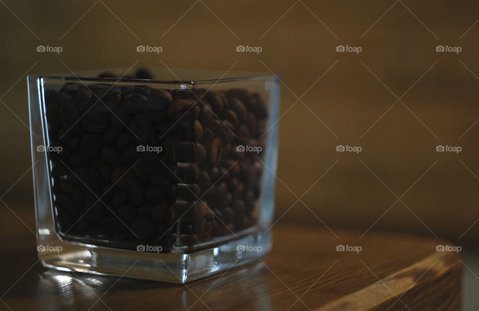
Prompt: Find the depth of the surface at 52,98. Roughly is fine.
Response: 36 cm.

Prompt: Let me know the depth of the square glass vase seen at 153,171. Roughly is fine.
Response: 34 cm.

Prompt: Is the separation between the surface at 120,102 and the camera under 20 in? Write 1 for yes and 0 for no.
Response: 1

